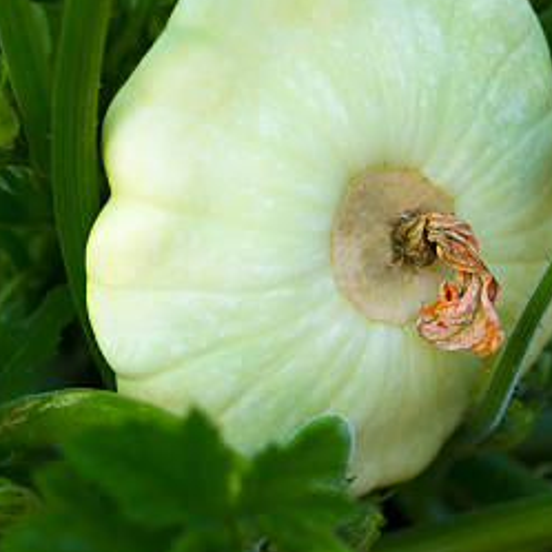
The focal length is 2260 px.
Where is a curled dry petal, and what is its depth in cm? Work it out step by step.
Position in the image: (460, 293)
Edges: (431, 213), (479, 355)
Size in the image = √((479 − 431)² + (355 − 213)²) = 150 px
True size ≈ 3.5 cm
Depth = focal length × true size ÷ size in the image = 2260 × 3.5 ÷ 150 = 52.7 cm
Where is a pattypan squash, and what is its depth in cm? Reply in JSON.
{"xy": [331, 196], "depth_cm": 53.5}
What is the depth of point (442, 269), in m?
0.547
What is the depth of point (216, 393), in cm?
52.8
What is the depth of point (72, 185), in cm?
53.5
